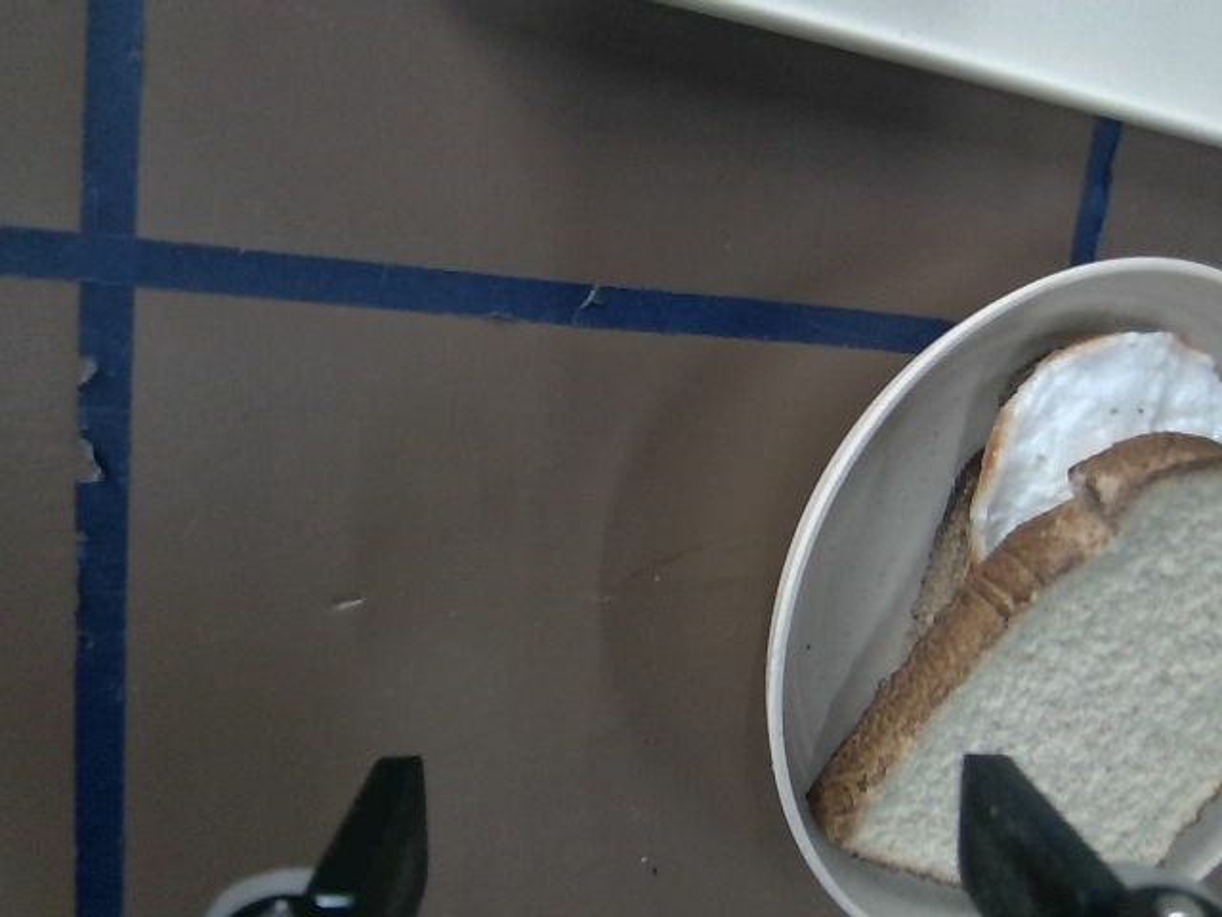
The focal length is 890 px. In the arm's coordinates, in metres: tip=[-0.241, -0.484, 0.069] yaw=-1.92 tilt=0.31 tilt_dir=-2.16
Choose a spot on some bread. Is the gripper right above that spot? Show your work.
Bread: pixel (1091, 707)
Spot straight below the gripper: (588, 642)
Gap right in the picture ≈ 0.126 m
Gap up in the picture ≈ -0.021 m
Picture right, in the arm's axes = (cos(yaw), sin(yaw)) = (cos(-1.92), sin(-1.92)) = (-0.342, -0.940)
Picture up, in the arm's axes = (-sin(yaw), cos(yaw)) = (0.940, -0.342)
Move = gap right × picture right + gap up × picture up = 0.126 × (-0.342, -0.940) + (-0.021) × (0.940, -0.342) = (-0.063, -0.111) m
Target = tip + move = (-0.241, -0.484) + (-0.063, -0.111) = (-0.304, -0.595) m
Length of the move = √((-0.063)² + (-0.111)²) = 0.128 m
Lined up (within 0.02 m)? 0.128 ≥ 0.02, so no
